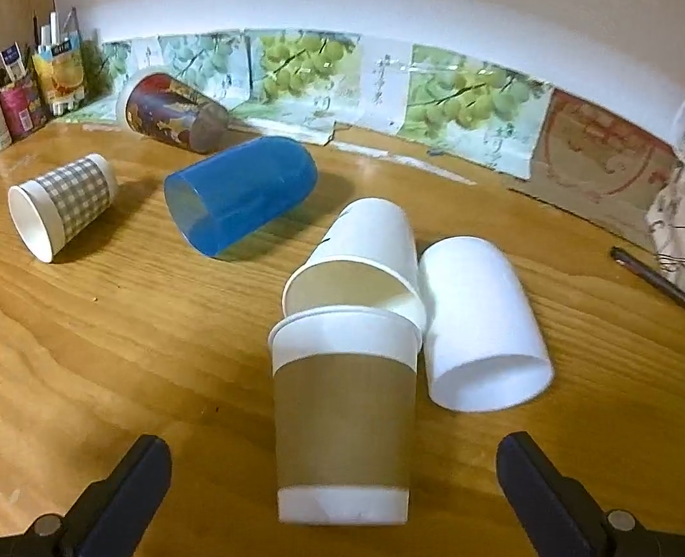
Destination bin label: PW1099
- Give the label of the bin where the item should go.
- PW1099
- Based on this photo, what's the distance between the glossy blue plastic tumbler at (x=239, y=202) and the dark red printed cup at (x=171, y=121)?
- 18.1 centimetres.
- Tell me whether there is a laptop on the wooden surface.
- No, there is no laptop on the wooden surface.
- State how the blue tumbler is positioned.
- Lying on its side
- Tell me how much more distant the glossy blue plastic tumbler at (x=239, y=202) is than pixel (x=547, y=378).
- 7.3 centimetres.
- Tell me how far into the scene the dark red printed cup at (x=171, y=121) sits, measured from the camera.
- 35.5 centimetres.
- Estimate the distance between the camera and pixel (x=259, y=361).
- 22.1 centimetres.
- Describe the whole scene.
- Several cups, including white, brown-banded, checked, dark red and blue ones, are scattered on a wooden tabletop. Sheets printed with green grapes line the back edge, with containers of pens or similar items at the far left. Two dark gripper fingers reach in from the bottom corners.
